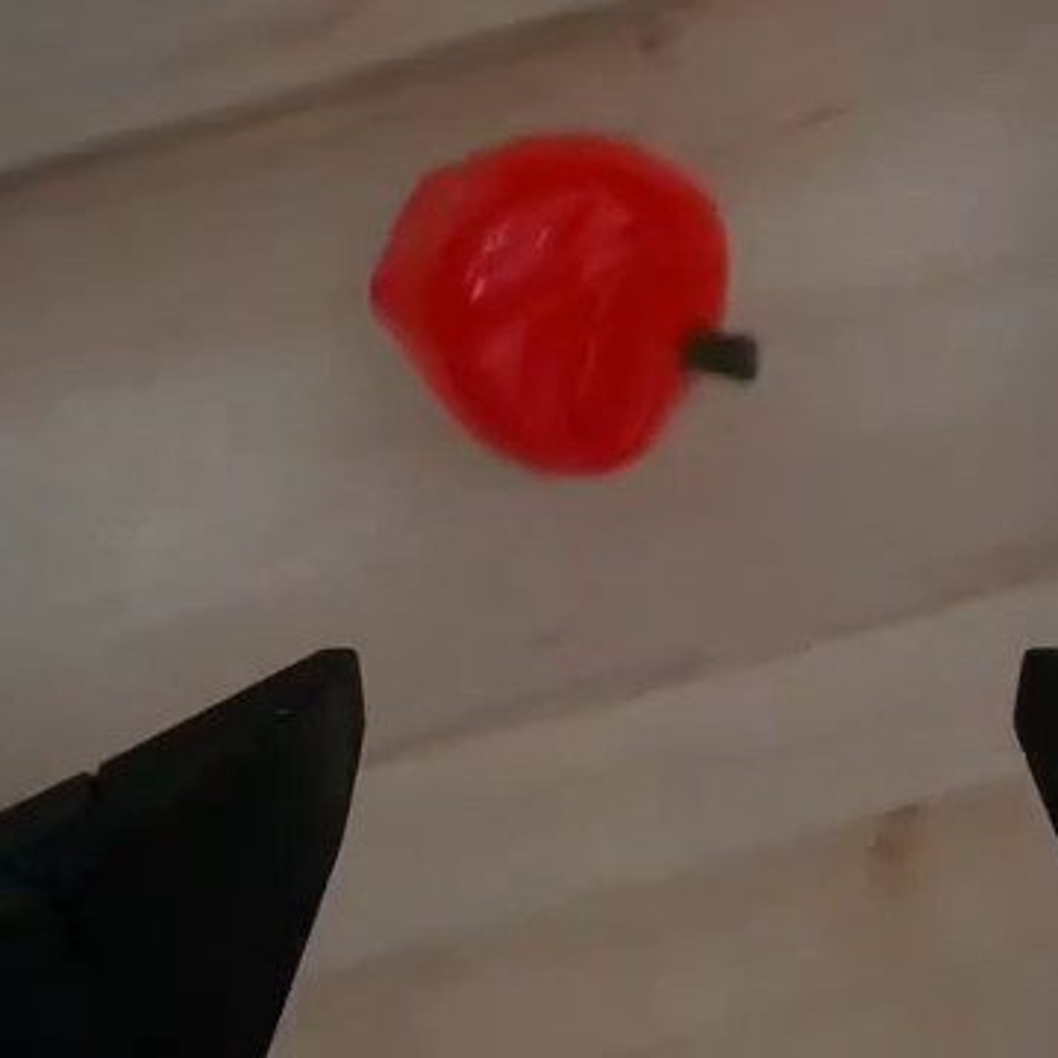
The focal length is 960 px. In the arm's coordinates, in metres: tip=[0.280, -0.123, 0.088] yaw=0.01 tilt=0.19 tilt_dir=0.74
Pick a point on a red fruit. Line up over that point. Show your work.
Red fruit: pixel (553, 295)
Going straight down, the gripper lands at: (595, 527)
Gap right in the picture ≈ -0.012 m
Gap up in the picture ≈ 0.046 m
Picture right, in the arm's axes = (cos(yaw), sin(yaw)) = (cos(0.01), sin(0.01)) = (1.000, 0.010)
Picture up, in the arm's axes = (-sin(yaw), cos(yaw)) = (-0.010, 1.000)
Move = gap right × picture right + gap up × picture up = -0.012 × (1.000, 0.010) + 0.046 × (-0.010, 1.000) = (-0.012, 0.046) m
Goal = tip + move = (0.280, -0.123) + (-0.012, 0.046) = (0.268, -0.077) m
Length of the move = √((-0.012)² + 0.046²) = 0.048 m
Lined up before the move (within 0.02 m)? 0.048 ≥ 0.02, so no
